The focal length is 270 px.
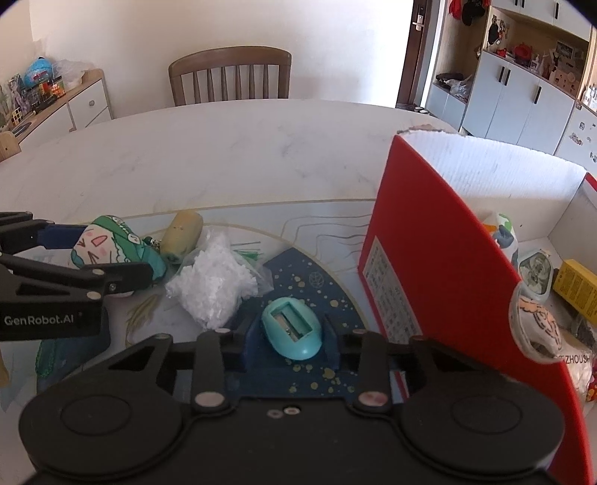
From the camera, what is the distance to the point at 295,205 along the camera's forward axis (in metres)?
0.249

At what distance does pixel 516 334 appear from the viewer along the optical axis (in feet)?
0.211

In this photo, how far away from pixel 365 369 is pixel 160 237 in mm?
204

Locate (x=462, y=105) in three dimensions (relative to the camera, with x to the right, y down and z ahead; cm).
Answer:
(154.3, -135.3, 190.1)

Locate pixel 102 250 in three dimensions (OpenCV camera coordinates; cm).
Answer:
(-12.7, -0.3, 15.5)

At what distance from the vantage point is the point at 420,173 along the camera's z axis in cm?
10.9

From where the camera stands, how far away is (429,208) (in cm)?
10.8

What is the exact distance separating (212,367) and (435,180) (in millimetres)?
106

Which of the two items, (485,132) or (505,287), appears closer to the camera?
(505,287)

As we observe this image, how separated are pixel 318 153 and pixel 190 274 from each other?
21.8 centimetres

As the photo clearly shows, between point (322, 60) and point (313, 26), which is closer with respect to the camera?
point (313, 26)

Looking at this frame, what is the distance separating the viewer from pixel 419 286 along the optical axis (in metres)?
0.123

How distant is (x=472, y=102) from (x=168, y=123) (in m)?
2.500

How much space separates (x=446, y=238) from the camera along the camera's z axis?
99mm

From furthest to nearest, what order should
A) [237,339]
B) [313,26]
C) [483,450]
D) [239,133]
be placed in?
[313,26], [239,133], [237,339], [483,450]

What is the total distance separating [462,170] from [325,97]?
43.74 inches

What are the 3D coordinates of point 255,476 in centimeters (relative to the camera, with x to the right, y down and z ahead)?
(-0.6, 3.8, 3.6)

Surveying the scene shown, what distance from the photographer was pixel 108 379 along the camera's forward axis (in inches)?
2.18

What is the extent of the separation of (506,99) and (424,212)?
232.1 centimetres

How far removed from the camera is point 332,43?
0.871 m

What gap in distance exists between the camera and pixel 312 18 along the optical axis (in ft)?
2.560

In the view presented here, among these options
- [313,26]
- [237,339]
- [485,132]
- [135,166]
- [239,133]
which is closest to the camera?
[237,339]

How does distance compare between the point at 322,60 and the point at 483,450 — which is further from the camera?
the point at 322,60
